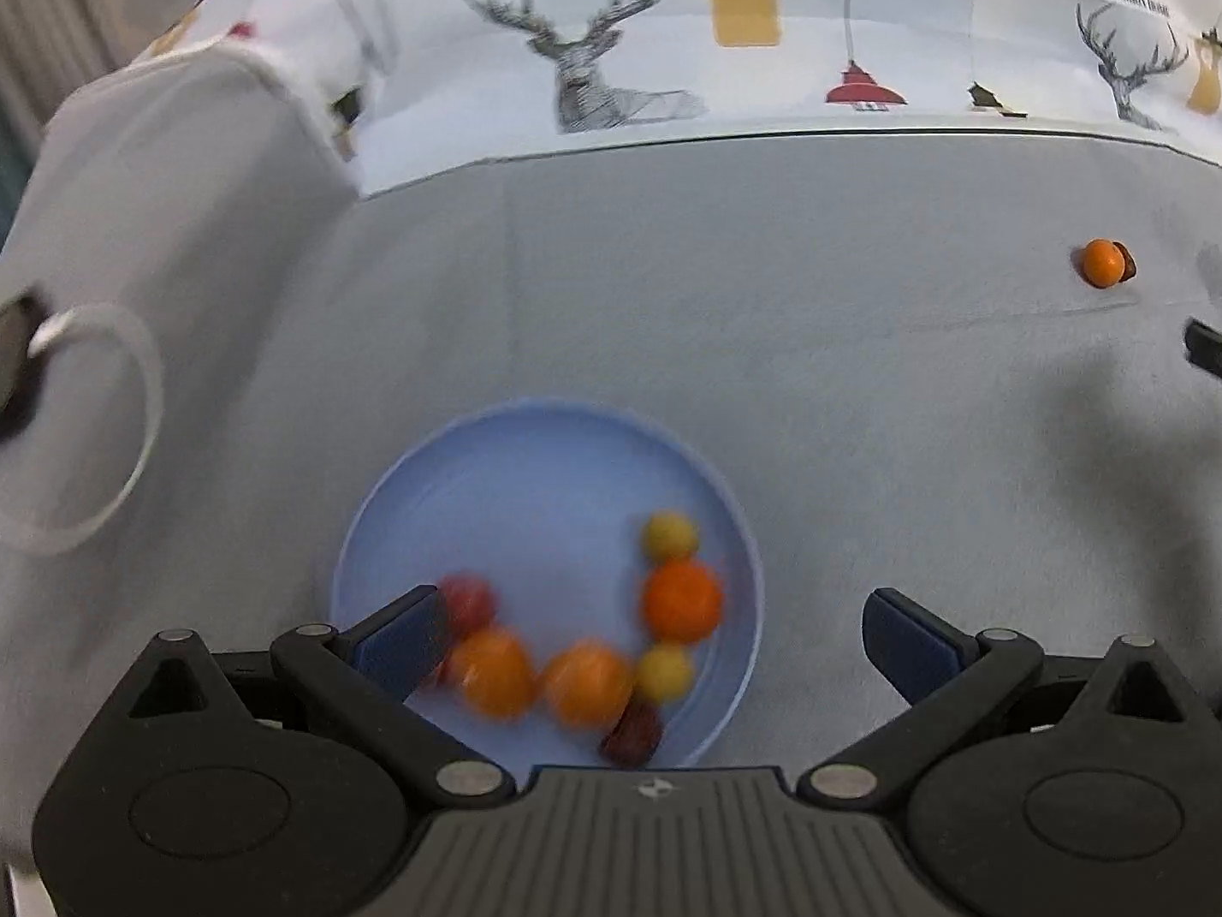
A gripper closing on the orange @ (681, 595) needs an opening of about 3.5 centimeters.
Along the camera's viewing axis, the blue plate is 31.2 centimeters out.
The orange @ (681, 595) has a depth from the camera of 27.1 centimeters.
